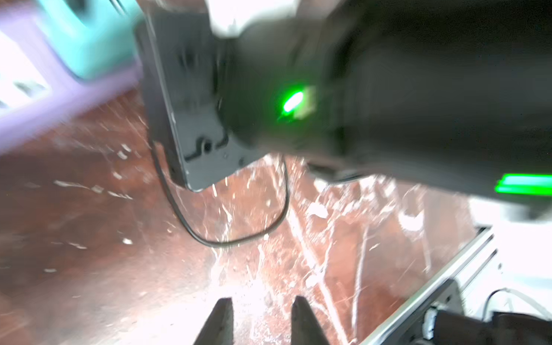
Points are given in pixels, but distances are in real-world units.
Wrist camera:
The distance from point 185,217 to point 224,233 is 3.7 cm.
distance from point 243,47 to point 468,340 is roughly 40.5 cm
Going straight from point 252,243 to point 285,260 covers 4.2 cm.
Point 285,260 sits 25.3 cm from the camera.
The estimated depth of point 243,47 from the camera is 9.5 cm.
